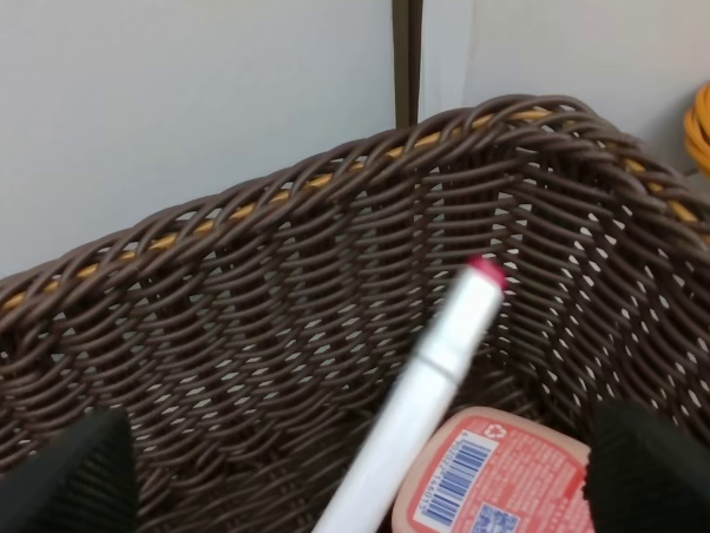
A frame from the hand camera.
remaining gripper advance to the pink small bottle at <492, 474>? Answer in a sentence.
Moving straight along its axis, the tool tip reaches the level of the pink small bottle at <492, 474> after 5.6 centimetres.
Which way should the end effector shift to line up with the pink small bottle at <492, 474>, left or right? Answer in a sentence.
To reach the pink small bottle at <492, 474>, the hand has to go right.
